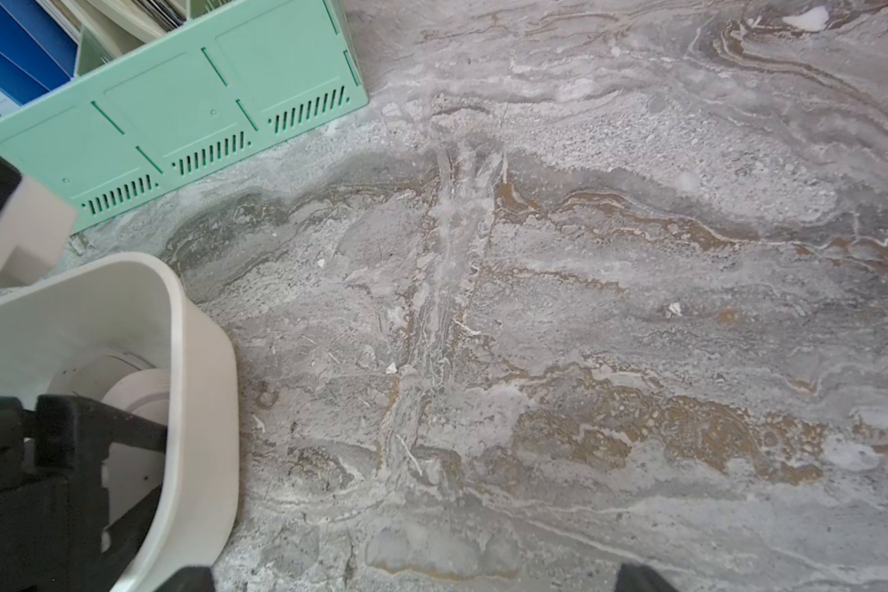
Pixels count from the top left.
### Determine how far the end effector tips are from the storage box near [241, 80].
(A) 0.17 meters
(B) 0.31 meters
(C) 0.09 meters
(D) 0.05 meters
B

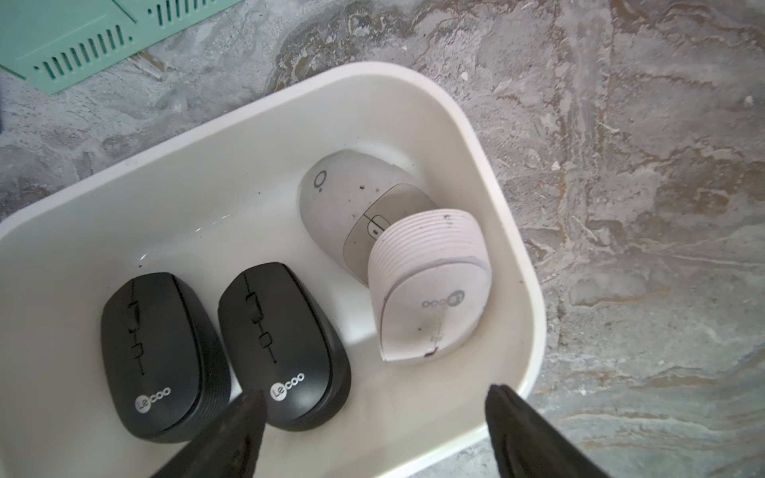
### Determine how far the end effector tips are from the white mouse near [359, 193].
(A) 0.14 meters
(B) 0.09 meters
B

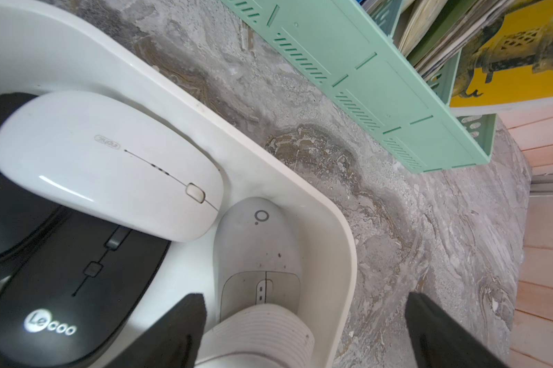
### Determine how far the end effector tips are from the white mouse near [85, 151].
(A) 0.13 meters
(B) 0.24 meters
A

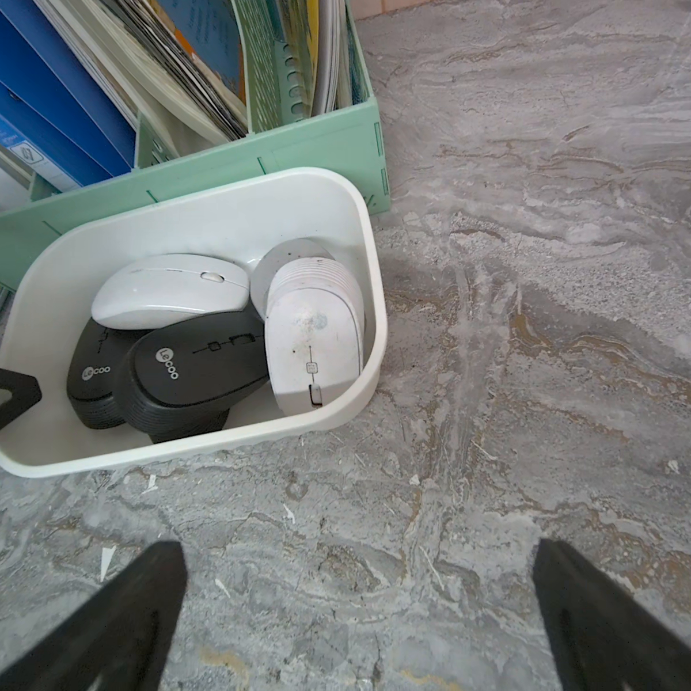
### Determine how far the end effector tips are from the storage box near [232, 221].
(A) 0.49 meters
(B) 0.13 meters
(C) 0.25 meters
(D) 0.95 meters
C

